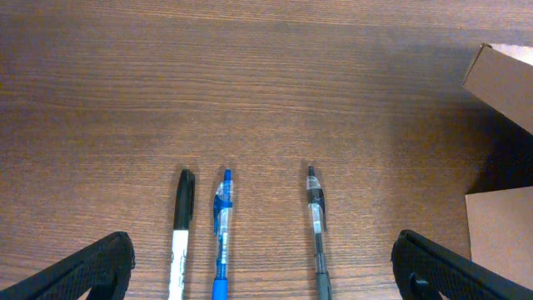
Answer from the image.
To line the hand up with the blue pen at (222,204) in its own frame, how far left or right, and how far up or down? It's 0.04 m left and 0.07 m down.
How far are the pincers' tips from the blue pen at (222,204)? About 0.14 m from the blue pen at (222,204).
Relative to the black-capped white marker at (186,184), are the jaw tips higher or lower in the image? The jaw tips are lower in the image.
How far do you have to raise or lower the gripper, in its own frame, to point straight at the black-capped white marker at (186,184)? Move the gripper 0.05 m down.
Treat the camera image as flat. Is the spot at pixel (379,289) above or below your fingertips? The spot at pixel (379,289) appears below the fingertips in the camera image.
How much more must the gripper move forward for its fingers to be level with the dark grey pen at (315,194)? Roughly 0.12 m.
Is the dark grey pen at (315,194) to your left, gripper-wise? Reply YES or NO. NO
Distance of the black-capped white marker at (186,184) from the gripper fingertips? About 0.15 m straight-line.
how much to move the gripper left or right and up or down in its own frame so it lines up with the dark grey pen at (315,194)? Go 0.04 m right and 0.06 m down.
